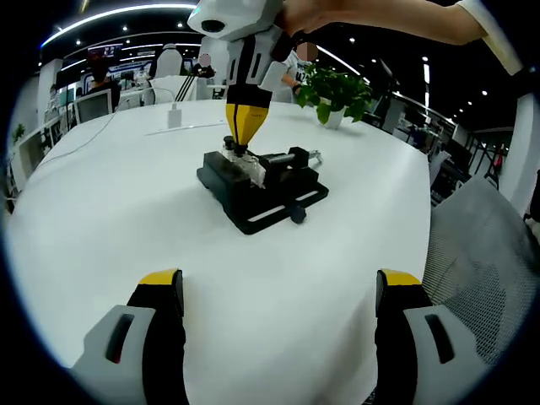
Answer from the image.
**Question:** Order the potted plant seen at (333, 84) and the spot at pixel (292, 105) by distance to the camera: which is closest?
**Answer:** the potted plant seen at (333, 84)

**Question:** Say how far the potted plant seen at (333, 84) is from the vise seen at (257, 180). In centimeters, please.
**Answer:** 66.6 cm

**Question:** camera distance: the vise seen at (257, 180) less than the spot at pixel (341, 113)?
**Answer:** yes

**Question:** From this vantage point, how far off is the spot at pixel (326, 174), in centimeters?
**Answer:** 32.4 cm

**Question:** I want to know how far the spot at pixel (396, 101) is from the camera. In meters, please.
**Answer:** 4.092 m

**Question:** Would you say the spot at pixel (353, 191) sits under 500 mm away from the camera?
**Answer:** yes

